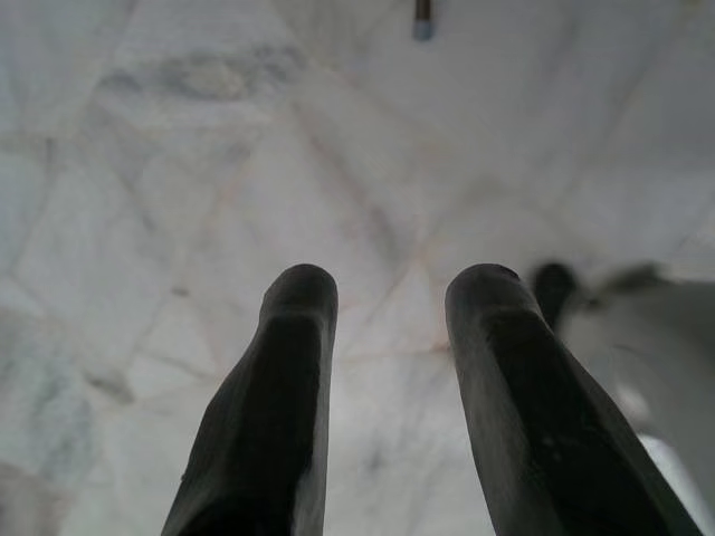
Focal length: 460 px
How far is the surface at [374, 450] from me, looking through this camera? Close to 66.8 centimetres.
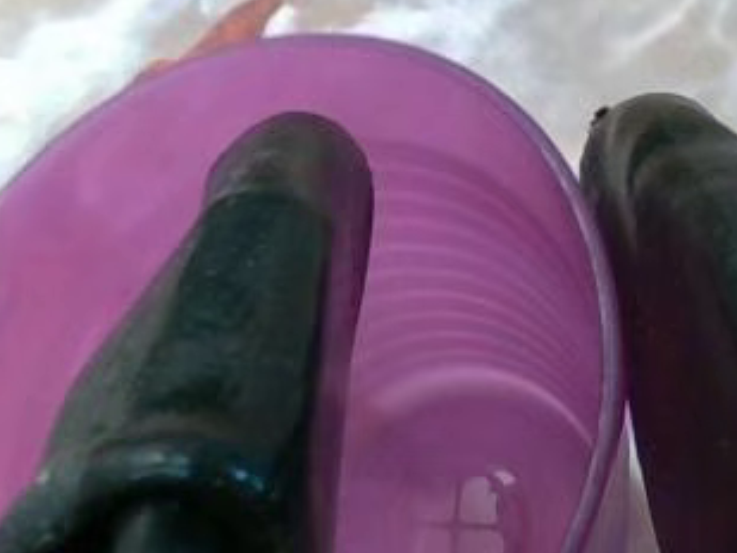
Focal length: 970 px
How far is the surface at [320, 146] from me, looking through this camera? Close to 9.0 centimetres.
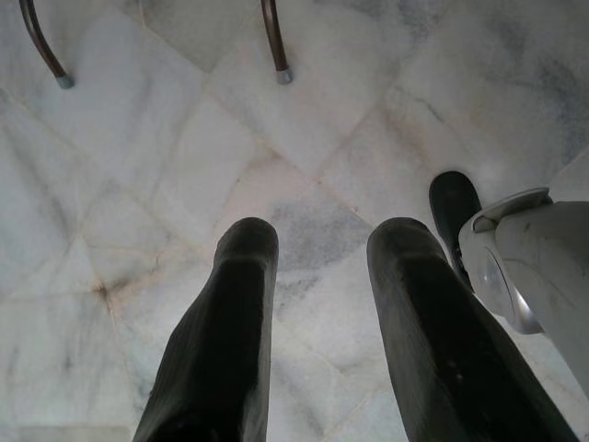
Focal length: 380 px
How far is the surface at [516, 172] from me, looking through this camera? Close to 56.2 centimetres.
